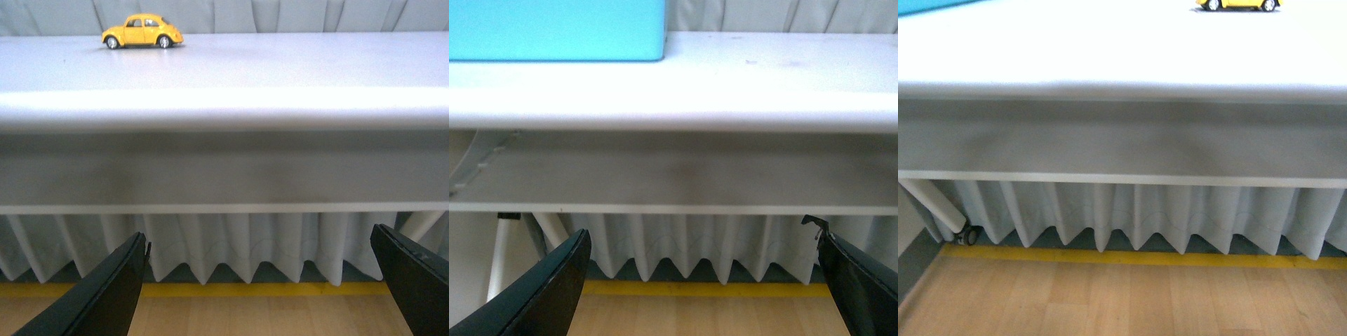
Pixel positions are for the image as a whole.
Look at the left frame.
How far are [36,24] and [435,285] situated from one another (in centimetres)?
68.8

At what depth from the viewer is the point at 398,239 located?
3.40 inches

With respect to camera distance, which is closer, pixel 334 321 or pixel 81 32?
pixel 81 32

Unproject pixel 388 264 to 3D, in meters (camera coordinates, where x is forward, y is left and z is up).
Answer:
(0.090, -0.053, -0.031)

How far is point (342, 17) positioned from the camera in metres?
0.54

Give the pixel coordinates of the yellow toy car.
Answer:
(143, 32)

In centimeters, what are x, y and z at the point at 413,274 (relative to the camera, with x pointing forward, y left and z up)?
(7.9, -5.4, -3.0)

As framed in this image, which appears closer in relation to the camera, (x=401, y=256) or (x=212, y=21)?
(x=401, y=256)

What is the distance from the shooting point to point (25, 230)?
840 millimetres

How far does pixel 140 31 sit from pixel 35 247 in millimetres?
748

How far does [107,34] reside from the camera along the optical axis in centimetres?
41.1

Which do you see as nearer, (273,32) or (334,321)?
(273,32)

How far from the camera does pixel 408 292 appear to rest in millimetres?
83

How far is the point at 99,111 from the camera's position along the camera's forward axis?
198 mm

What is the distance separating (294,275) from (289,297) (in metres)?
0.07

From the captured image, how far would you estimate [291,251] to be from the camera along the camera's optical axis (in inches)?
33.78

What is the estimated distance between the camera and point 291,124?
0.20 meters

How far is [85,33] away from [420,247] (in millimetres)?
635
